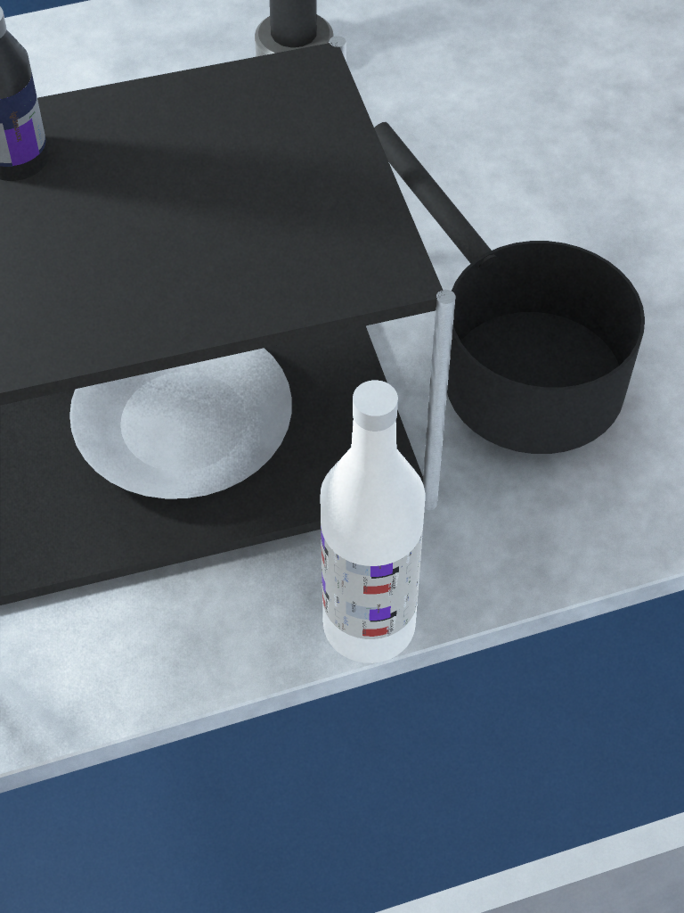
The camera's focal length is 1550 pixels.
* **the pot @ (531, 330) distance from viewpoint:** 1.45 metres
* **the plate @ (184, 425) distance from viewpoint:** 1.37 metres
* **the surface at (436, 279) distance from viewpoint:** 1.13 metres
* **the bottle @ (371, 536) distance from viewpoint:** 1.10 metres
